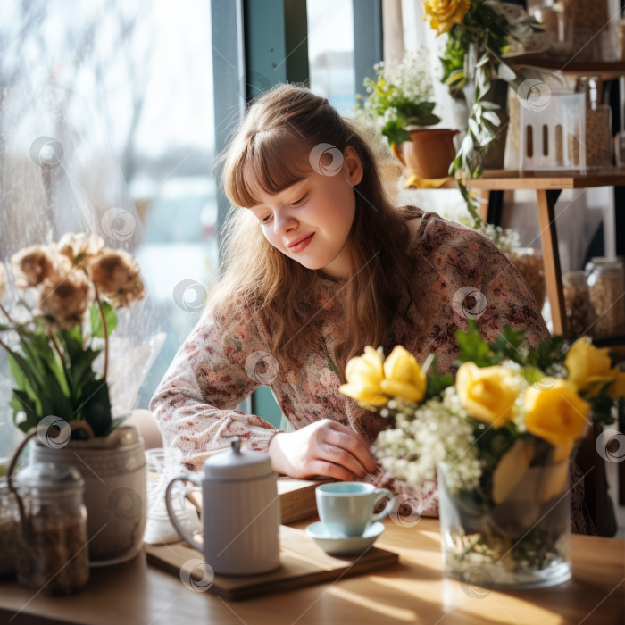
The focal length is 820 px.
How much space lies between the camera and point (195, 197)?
86.0 inches

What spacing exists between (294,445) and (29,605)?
0.50m

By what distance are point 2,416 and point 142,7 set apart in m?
1.01

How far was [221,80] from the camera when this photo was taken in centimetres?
217

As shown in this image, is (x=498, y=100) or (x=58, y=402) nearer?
(x=58, y=402)

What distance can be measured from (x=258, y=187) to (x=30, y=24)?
595mm

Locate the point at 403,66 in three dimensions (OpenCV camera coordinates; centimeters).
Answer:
(26, -71, 237)

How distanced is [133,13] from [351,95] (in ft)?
3.83

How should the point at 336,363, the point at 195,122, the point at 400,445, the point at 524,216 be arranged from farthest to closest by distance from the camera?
the point at 524,216, the point at 195,122, the point at 336,363, the point at 400,445

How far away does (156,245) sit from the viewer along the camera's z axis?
203cm

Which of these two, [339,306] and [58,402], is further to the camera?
[339,306]

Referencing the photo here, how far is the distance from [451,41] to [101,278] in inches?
62.9

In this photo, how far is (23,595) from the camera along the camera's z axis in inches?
34.1

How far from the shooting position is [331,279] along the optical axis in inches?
64.9

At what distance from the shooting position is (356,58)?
294 centimetres

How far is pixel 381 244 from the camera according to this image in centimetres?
160

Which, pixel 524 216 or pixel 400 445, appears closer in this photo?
pixel 400 445

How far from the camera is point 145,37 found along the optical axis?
6.32 feet

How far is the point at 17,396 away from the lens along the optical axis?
949mm

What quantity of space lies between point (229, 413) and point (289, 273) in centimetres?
35

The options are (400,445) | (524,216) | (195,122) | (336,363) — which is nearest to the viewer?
(400,445)

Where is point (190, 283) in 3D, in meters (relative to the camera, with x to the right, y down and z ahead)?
(-0.30, -0.07, 2.05)

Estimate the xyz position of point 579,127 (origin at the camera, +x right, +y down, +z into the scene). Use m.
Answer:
(0.71, -0.49, 2.19)
